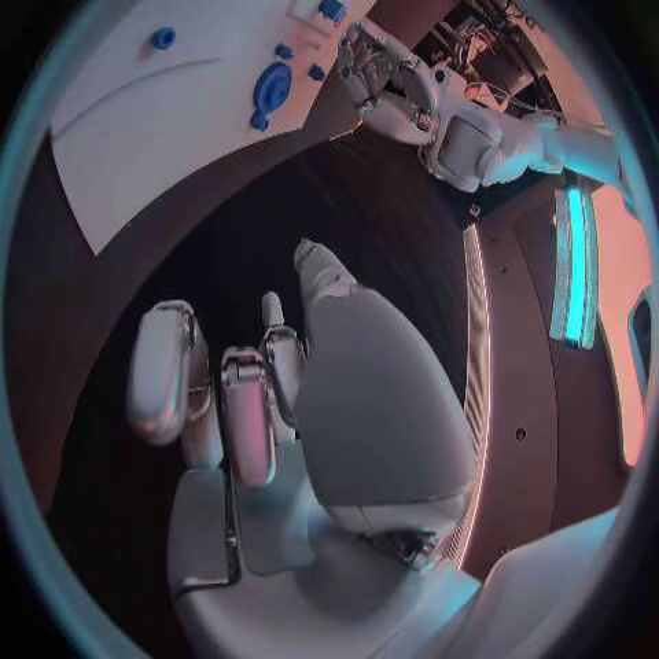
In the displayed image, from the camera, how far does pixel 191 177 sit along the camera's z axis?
0.170m

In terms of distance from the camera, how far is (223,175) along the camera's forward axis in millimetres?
225

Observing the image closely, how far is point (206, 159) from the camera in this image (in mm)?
165

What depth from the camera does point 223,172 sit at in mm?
220

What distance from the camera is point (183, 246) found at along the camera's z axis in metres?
0.237

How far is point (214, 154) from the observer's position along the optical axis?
0.171 metres

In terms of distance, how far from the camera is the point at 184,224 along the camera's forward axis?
0.214 m

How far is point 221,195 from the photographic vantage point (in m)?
0.258

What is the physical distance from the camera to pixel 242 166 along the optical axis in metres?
0.252
